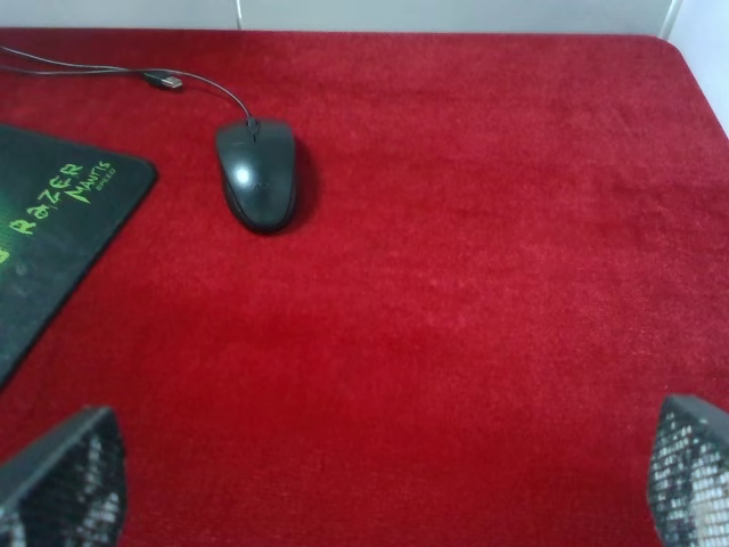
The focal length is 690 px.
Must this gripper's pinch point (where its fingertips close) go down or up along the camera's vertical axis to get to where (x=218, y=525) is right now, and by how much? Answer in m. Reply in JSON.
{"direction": "down", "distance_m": 0.098}

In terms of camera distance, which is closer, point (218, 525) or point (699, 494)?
point (699, 494)

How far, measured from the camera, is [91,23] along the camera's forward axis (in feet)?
2.133

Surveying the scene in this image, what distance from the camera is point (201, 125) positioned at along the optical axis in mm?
558

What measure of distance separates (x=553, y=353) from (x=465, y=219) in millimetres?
123

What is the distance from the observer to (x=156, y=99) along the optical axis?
0.578 m

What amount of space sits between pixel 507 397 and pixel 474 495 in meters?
0.064

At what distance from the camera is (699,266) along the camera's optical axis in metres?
0.477

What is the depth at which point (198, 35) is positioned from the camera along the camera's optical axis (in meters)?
0.643

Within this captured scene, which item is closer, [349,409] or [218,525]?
[218,525]

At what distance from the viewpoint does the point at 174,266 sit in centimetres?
46.4

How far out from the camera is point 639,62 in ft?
2.099

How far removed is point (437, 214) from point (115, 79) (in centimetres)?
30.7

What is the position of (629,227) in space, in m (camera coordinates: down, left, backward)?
(-0.033, -0.187, -0.499)

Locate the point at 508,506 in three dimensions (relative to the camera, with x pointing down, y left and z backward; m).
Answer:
(0.121, -0.074, -0.364)

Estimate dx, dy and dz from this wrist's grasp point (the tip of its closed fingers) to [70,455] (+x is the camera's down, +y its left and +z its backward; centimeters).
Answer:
(-0.4, 4.5, 2.0)

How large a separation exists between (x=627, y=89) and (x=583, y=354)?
11.68 inches

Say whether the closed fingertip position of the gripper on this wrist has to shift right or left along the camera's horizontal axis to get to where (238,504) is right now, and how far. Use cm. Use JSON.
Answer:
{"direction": "left", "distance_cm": 6.9}

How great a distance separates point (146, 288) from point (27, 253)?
0.086m

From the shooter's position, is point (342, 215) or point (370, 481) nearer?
point (370, 481)

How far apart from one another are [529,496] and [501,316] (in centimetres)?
11.8

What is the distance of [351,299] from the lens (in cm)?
44.9

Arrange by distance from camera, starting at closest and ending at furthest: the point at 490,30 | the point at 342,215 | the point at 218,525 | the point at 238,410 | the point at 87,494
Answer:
the point at 87,494, the point at 218,525, the point at 238,410, the point at 342,215, the point at 490,30

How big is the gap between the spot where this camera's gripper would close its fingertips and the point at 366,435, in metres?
0.274

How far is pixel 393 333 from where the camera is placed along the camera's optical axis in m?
0.432

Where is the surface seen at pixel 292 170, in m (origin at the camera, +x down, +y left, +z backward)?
(-0.073, 0.052, -0.486)

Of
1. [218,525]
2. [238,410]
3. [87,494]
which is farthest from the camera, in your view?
[238,410]
